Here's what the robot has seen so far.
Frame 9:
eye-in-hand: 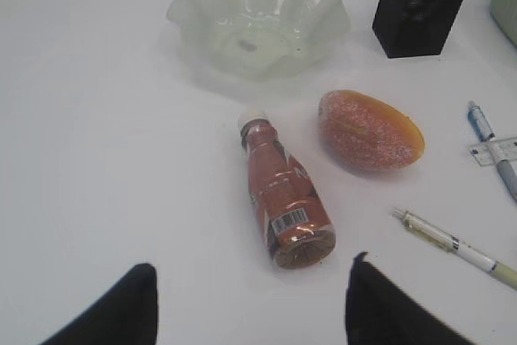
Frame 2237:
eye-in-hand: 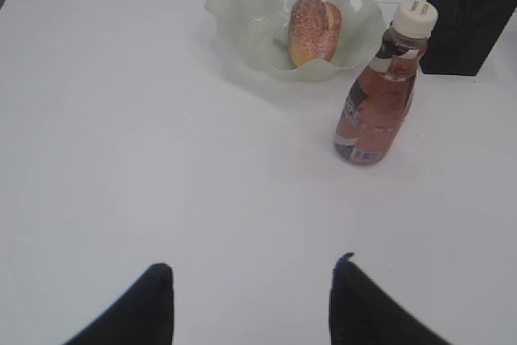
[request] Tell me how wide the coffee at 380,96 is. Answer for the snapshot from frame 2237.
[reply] It's about 5 centimeters across.
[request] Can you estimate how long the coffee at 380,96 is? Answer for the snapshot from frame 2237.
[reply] 16 centimeters or so.
